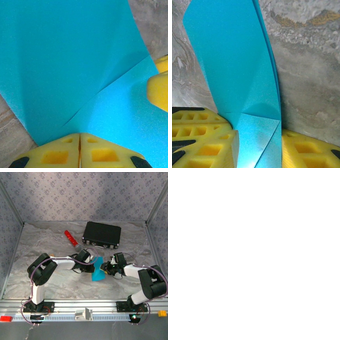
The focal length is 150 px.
Along the gripper's own up/down axis, how far is the paper at (67, 55) from the gripper's pointing line?

I'd say 0.050 m up.

From the fingertips, how far forward (along the gripper axis) is the paper at (67, 55)?

Something like 0.012 m.

lateral delta fingertips to the paper at (67, 55)

Roughly 0.007 m to the left.

